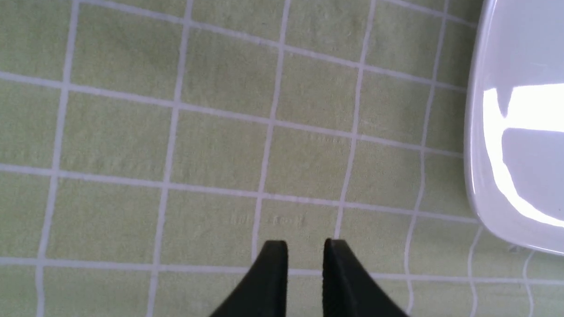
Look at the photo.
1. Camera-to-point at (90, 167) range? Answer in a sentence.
The distance between the camera and the point at (90, 167) comes out to 194 mm.
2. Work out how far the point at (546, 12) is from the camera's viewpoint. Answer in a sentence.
The point at (546, 12) sits 258 mm from the camera.
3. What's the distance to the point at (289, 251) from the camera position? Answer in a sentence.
Relative to the camera, the point at (289, 251) sits at a depth of 228 mm.
